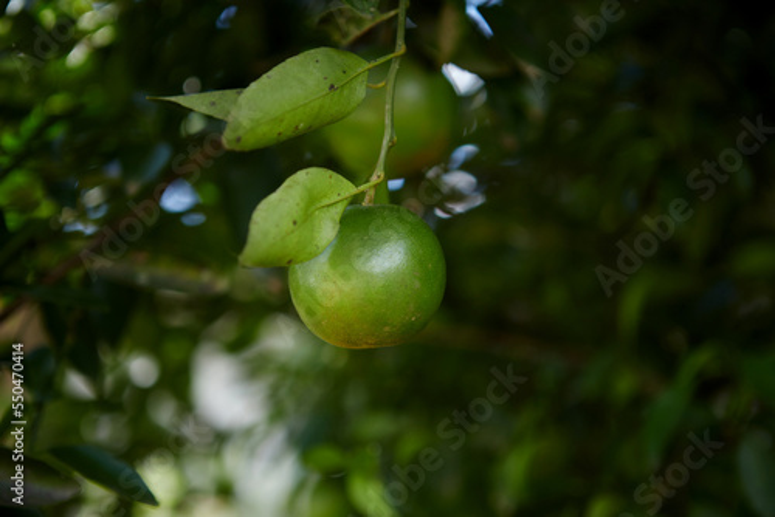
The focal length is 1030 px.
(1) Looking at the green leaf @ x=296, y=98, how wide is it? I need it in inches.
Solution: I'd put it at 1.0 in.
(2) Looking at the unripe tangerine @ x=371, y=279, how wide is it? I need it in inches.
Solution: I'd put it at 2.4 in.
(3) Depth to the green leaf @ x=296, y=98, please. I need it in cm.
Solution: Estimated at 37.0 cm.
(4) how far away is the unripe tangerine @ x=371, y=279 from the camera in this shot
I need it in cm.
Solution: Roughly 39.4 cm.
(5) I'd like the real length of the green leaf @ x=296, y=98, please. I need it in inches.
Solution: Best guess, 2.3 in.
